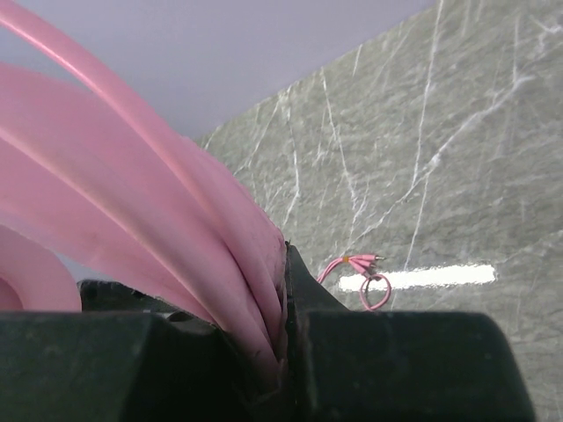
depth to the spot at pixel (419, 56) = 552 mm.
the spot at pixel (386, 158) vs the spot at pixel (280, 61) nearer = The spot at pixel (386, 158).
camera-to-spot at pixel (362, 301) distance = 523 mm.
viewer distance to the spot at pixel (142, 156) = 80 mm.
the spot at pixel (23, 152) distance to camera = 65 mm.
